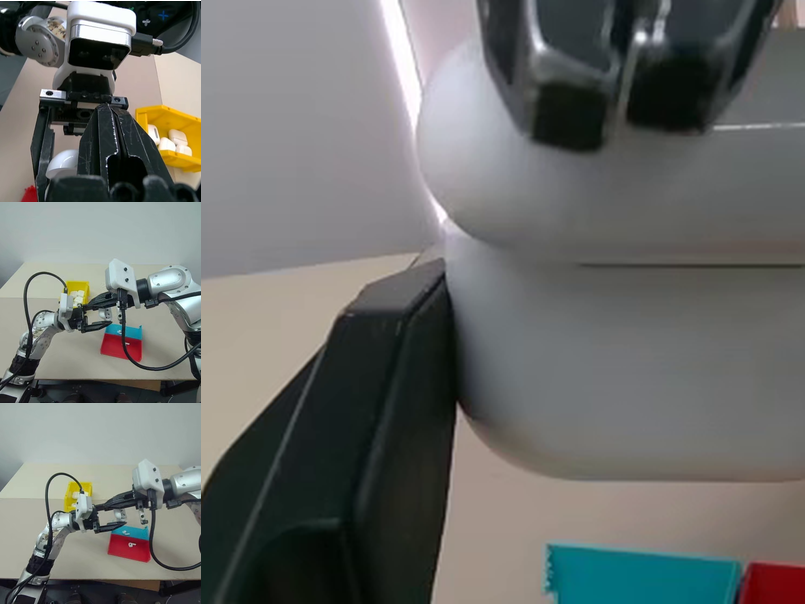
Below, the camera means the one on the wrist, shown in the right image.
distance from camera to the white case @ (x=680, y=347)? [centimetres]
The distance from the camera to the white case @ (x=680, y=347) is 8 centimetres.
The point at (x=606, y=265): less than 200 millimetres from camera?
yes
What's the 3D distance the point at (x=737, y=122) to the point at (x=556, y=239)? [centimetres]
The point at (x=737, y=122) and the point at (x=556, y=239) are 2 centimetres apart.
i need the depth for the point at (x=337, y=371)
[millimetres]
The range from the camera to the point at (x=337, y=371) is 74 millimetres.
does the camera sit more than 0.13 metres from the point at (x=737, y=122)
no
